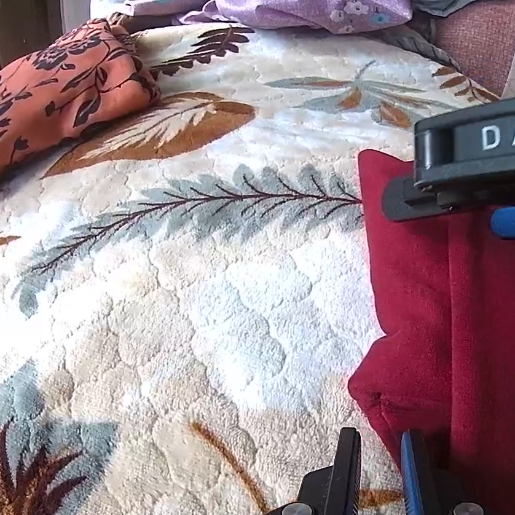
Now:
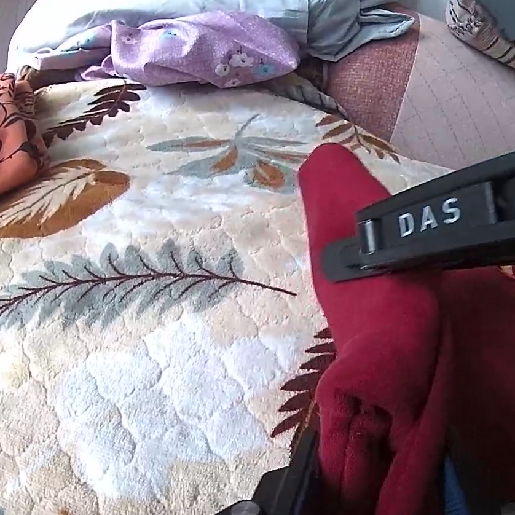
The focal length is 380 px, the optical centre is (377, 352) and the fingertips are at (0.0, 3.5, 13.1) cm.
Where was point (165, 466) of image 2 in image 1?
[317, 379]
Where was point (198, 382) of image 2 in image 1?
[351, 298]
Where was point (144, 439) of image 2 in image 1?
[295, 349]
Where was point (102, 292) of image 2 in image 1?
[239, 208]
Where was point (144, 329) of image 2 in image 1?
[290, 244]
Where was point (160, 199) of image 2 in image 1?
[291, 128]
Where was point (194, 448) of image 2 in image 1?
[350, 361]
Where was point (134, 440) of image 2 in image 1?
[284, 350]
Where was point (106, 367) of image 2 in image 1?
[249, 278]
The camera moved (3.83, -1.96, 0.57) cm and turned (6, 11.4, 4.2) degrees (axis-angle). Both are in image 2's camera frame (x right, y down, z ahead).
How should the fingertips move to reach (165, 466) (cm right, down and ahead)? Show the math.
Same point in image 1: (317, 379)
Lens distortion: too large to triangulate
Depth ≈ 14.0 cm
Right of the camera ≈ -9.1 cm
Down from the camera ≈ 4.9 cm
Offset = (right, down, depth) - fingertips = (-9.1, 4.9, 14.0) - (0.0, 3.5, 13.1) = (-9.1, 1.4, 0.9) cm
Is that point where the fingertips would close? no
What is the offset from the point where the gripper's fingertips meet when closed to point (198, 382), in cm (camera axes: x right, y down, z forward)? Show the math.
Same point in image 1: (351, 298)
Lens distortion: too large to triangulate
Depth ≈ 16.9 cm
Right of the camera ≈ -8.7 cm
Down from the camera ≈ 1.5 cm
Offset = (right, down, depth) - fingertips = (-8.7, 1.5, 16.9) - (0.0, 3.5, 13.1) = (-8.7, -2.0, 3.8) cm
Is that point where the fingertips would close? no
